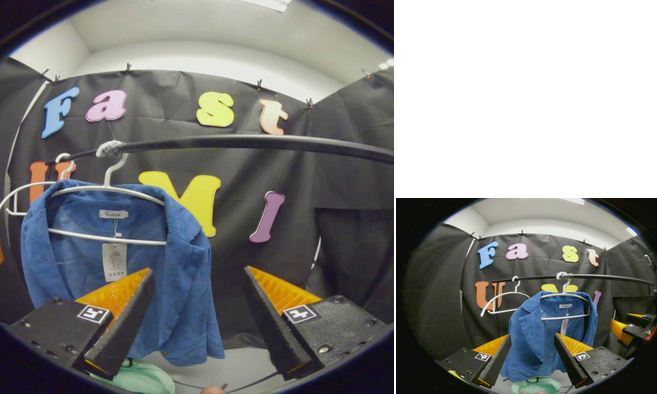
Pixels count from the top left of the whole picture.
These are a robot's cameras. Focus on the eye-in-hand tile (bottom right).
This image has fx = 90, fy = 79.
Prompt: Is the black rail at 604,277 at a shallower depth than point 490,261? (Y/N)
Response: Y

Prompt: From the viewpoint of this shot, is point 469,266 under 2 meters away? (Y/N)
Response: Y

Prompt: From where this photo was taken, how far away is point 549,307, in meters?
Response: 0.291 meters

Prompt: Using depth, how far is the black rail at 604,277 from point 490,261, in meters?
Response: 0.854 meters

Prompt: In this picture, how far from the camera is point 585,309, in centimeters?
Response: 27.7 centimeters

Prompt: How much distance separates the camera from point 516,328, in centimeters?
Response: 25.1 centimeters

